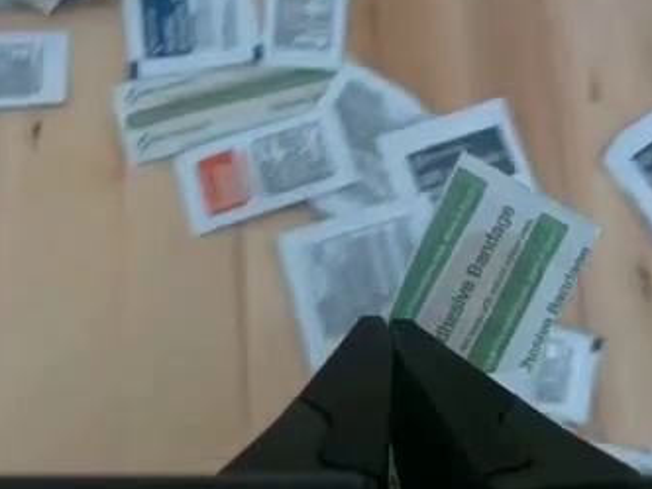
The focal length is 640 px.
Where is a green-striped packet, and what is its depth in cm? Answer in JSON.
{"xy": [497, 262], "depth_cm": 12.3}
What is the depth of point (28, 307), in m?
0.224
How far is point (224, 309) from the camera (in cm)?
22.6
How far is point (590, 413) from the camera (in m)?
0.222
